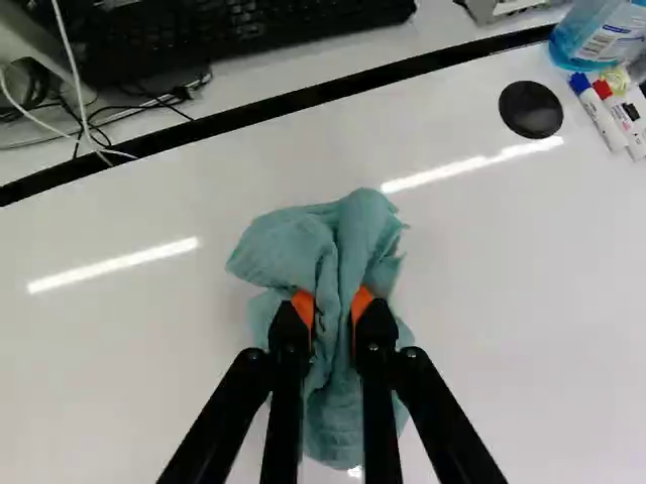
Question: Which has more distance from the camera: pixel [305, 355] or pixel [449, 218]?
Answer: pixel [449, 218]

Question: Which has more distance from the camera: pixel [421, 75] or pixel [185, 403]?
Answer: pixel [421, 75]

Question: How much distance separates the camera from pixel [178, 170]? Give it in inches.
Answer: 12

